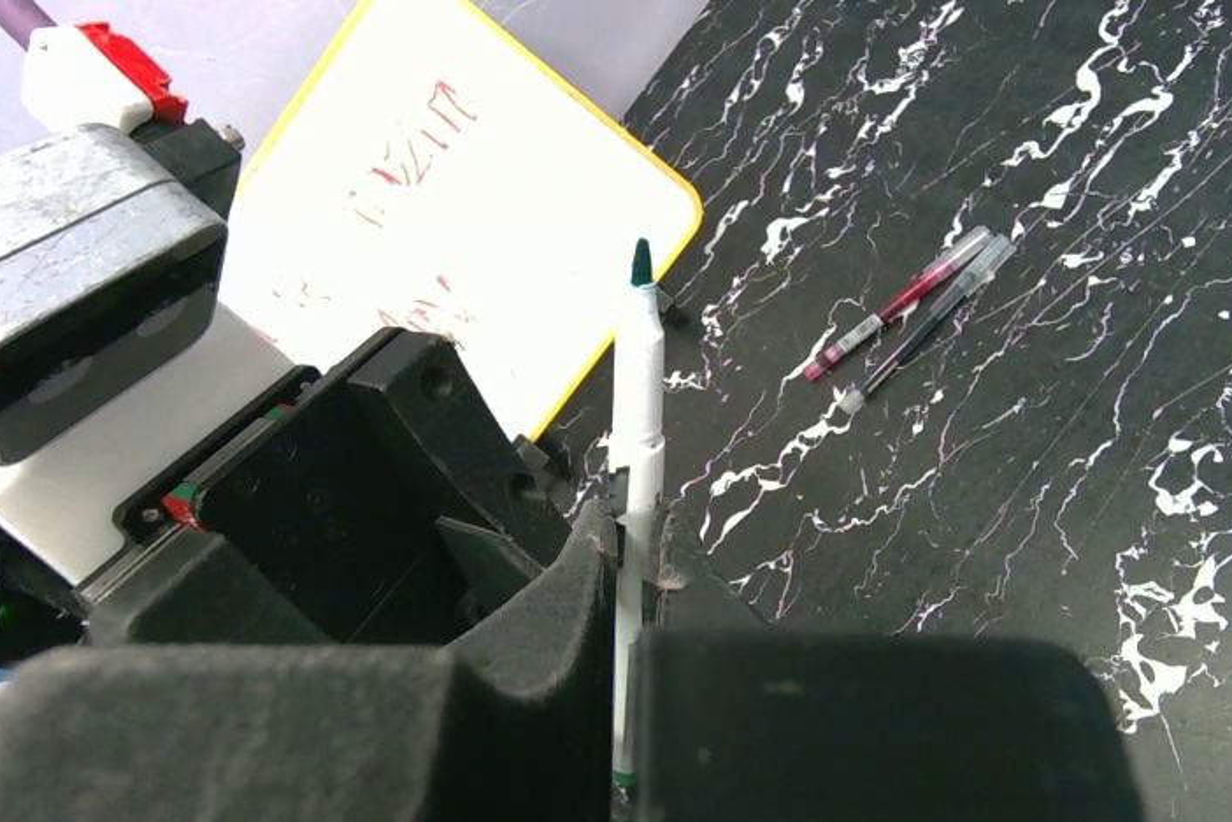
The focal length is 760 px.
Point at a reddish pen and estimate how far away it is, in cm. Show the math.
Pixel: (960, 253)
Edges: (808, 378), (987, 231)
Apparent size = sqrt((987 - 808)^2 + (378 - 231)^2) = 232 px
True size ≈ 14.1 cm
Distance = focal length * true size / apparent size = 760 * 14.1 / 232 = 46.2 cm
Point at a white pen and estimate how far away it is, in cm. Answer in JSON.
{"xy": [634, 447], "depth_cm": 13.2}
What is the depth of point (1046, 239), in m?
0.45
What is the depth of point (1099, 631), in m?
0.36
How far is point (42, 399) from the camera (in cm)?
11.5
